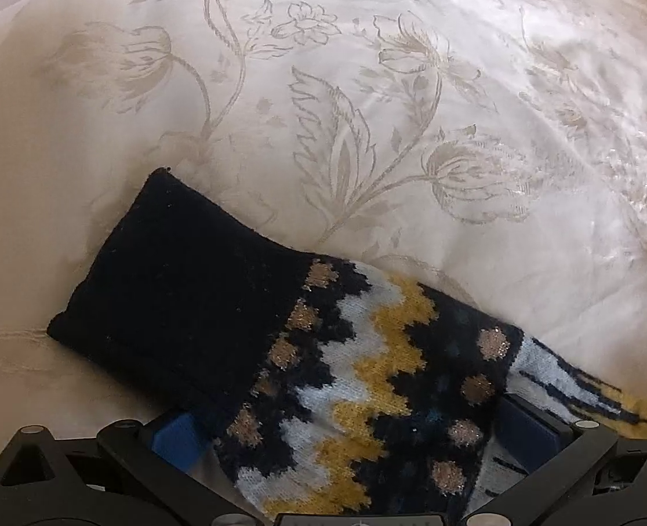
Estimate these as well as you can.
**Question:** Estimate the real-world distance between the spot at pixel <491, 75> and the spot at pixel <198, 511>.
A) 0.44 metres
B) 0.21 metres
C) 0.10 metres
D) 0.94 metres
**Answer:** B) 0.21 metres

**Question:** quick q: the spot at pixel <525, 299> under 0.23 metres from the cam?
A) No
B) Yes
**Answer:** B) Yes

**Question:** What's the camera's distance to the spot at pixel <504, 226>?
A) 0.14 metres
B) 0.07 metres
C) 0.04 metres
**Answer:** A) 0.14 metres

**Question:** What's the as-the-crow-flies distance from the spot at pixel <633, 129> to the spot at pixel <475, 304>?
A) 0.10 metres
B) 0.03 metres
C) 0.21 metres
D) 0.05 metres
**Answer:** C) 0.21 metres

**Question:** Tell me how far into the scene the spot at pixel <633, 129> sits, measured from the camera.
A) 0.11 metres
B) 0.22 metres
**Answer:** B) 0.22 metres

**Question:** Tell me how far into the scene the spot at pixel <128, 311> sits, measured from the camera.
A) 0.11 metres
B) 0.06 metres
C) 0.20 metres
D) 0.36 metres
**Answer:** A) 0.11 metres

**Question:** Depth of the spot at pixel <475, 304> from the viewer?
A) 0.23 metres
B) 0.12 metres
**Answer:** B) 0.12 metres

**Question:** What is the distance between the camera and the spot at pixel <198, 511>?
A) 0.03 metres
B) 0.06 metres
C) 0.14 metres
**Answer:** B) 0.06 metres

